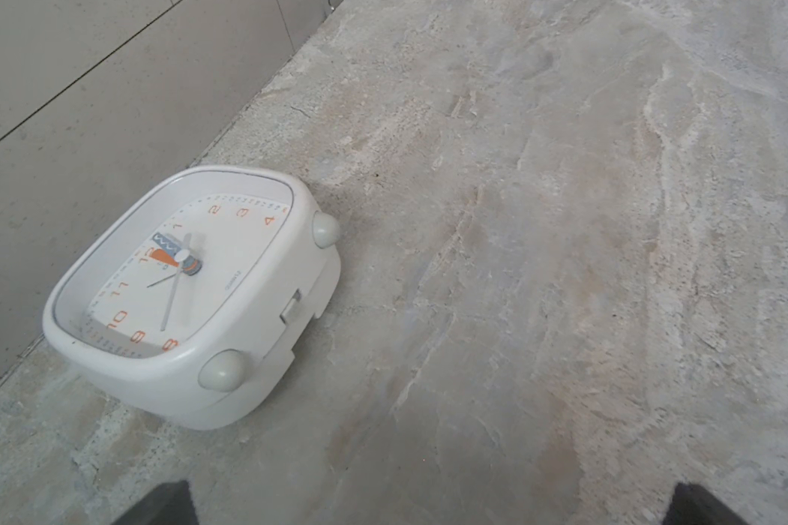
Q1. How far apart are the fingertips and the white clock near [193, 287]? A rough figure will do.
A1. 13 centimeters

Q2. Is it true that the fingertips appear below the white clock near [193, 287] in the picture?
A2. yes

